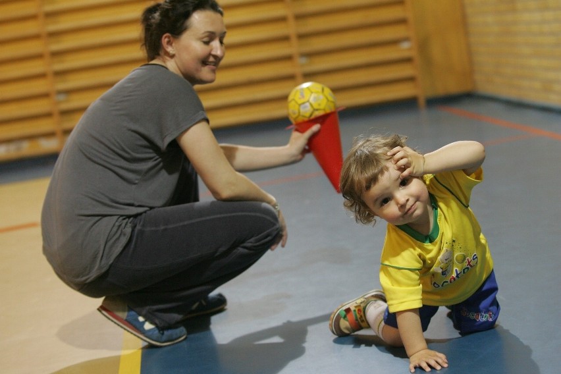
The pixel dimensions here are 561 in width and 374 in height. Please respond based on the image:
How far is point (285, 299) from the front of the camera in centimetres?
272

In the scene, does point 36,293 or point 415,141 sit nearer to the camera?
point 36,293

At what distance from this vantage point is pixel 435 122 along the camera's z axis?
20.5ft

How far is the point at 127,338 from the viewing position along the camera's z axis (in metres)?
2.60

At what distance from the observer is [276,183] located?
481 cm

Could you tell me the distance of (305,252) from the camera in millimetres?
3232

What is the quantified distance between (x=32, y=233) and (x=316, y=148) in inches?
93.4

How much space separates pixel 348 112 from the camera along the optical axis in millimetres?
7574

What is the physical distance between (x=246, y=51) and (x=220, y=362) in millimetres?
5540

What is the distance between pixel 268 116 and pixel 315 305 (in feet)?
16.2

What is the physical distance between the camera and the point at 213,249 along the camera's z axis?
7.79 ft

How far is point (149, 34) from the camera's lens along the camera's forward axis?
2445 millimetres

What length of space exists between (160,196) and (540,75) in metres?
4.56

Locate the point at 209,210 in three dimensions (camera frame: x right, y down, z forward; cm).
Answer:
(-24, 8, 238)

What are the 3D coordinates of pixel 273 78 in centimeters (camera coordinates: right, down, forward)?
(-7, -116, 746)

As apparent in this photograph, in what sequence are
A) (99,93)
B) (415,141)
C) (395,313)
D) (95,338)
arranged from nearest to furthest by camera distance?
(395,313)
(95,338)
(415,141)
(99,93)

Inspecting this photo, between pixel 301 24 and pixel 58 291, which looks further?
pixel 301 24

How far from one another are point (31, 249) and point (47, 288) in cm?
76

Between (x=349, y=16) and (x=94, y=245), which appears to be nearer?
(x=94, y=245)

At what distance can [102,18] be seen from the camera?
284 inches

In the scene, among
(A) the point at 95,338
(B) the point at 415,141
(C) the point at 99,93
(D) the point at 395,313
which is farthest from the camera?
(C) the point at 99,93

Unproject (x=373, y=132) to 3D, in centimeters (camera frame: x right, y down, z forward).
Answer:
(83, -49, 624)

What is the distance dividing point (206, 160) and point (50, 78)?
546 centimetres
